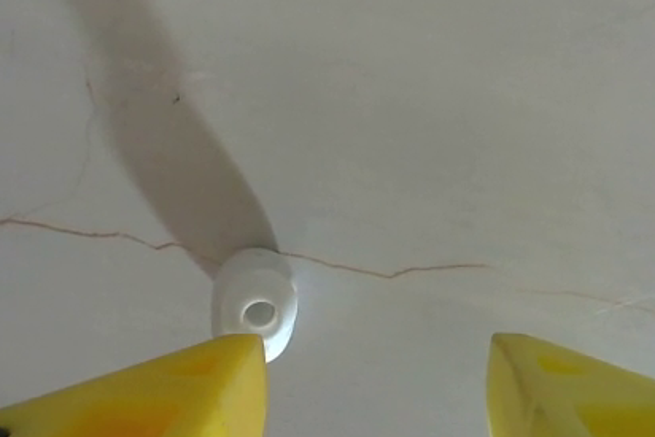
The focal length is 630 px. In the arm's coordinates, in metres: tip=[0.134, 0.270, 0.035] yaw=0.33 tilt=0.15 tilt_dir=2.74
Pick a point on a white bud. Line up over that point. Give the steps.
White bud: pixel (255, 307)
Spot straight below the gripper: (391, 278)
Offset right in the picture ≈ -0.023 m
Offset up in the picture ≈ 0.000 m
Picture right, in the arm's axes = (cos(yaw), sin(yaw)) = (cos(0.33), sin(0.33)) = (0.946, 0.324)
Picture up, in the arm's axes = (-sin(yaw), cos(yaw)) = (-0.324, 0.946)
Move = offset right * picture right + offset up * picture up = -0.023 * (0.946, 0.324) + 0.000 * (-0.324, 0.946) = (-0.022, -0.007) m
Goal = tip + move = (0.134, 0.270) + (-0.022, -0.007) = (0.112, 0.263) m
Length of the move = sqrt((-0.022)^2 + (-0.007)^2) = 0.023 m
Already lined up (within 0.02 m)? 0.023 >= 0.02, so no
